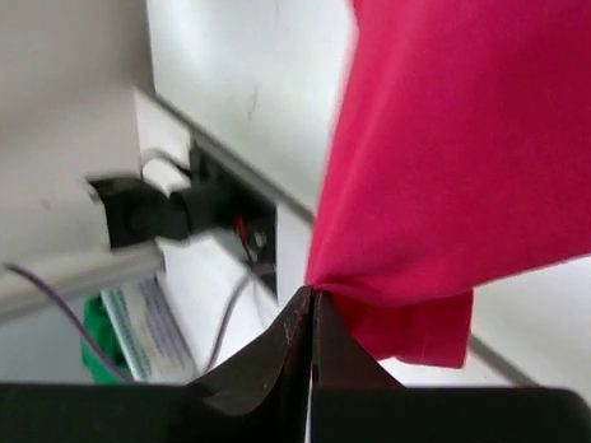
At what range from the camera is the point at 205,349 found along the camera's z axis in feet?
2.81

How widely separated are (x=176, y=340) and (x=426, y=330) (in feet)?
2.79

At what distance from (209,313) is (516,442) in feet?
2.54

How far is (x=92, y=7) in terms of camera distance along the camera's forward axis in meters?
0.69

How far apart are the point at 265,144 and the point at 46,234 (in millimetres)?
215

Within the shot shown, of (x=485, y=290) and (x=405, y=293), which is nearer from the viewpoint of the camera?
(x=405, y=293)

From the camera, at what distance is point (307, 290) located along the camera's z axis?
141 mm

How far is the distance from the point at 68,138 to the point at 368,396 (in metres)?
0.80

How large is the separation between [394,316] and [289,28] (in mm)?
321

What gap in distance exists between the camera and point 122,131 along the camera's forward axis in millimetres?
796

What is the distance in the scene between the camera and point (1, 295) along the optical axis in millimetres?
770

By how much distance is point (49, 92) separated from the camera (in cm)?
70.8

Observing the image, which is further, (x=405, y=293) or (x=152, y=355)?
(x=152, y=355)

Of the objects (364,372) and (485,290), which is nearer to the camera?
(364,372)

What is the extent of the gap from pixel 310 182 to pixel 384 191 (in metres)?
0.30

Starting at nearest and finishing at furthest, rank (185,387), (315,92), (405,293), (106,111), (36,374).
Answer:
1. (185,387)
2. (405,293)
3. (315,92)
4. (106,111)
5. (36,374)

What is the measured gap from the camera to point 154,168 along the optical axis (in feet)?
2.56

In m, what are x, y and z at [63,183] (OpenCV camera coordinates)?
(-0.348, -0.056, 0.777)

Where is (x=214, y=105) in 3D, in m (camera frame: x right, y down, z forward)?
(-0.089, -0.130, 0.568)

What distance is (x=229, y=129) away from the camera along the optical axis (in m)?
0.56

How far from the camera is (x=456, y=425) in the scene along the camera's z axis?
3.1 cm

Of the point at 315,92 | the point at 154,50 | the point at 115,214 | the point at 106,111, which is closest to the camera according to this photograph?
the point at 315,92

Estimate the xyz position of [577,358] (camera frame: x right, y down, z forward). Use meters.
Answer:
(0.162, 0.078, 0.271)
